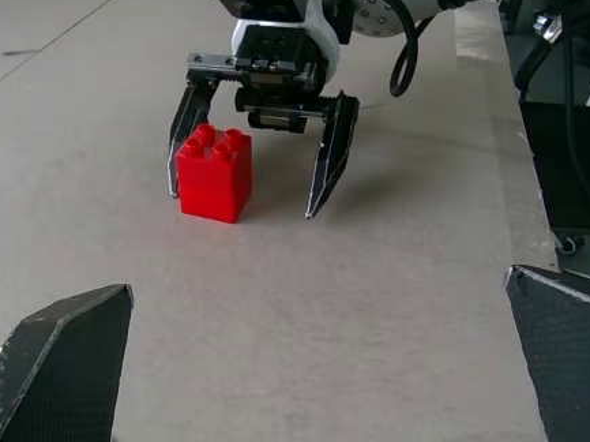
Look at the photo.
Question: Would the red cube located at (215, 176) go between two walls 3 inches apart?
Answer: Yes.

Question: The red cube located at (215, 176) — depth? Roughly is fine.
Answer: About 27 centimeters.

